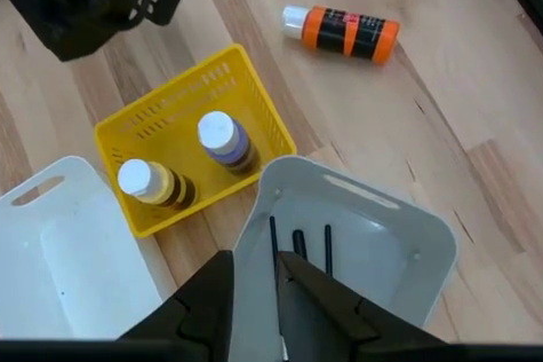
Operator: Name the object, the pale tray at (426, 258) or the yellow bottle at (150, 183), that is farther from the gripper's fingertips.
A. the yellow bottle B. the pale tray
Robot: B. the pale tray
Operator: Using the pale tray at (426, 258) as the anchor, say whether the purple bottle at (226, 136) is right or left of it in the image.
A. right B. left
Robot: B. left
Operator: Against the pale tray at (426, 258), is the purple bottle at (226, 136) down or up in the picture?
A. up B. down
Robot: A. up
